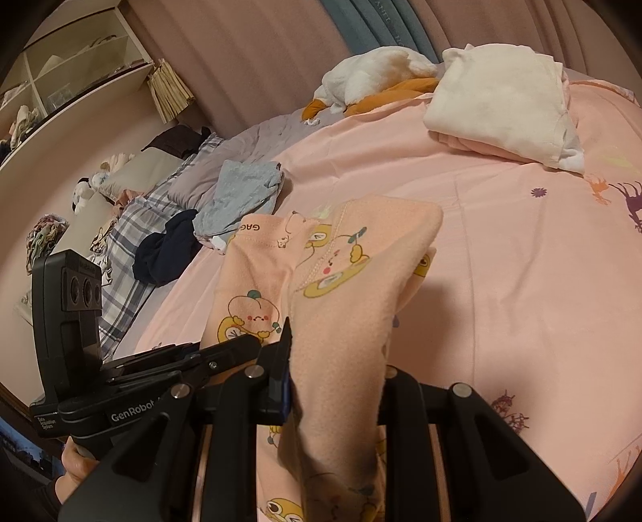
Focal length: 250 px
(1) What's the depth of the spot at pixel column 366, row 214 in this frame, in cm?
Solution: 11.4
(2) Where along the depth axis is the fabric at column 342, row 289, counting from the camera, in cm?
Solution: 9.1
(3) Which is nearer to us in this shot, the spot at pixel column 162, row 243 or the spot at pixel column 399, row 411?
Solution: spot at pixel column 399, row 411
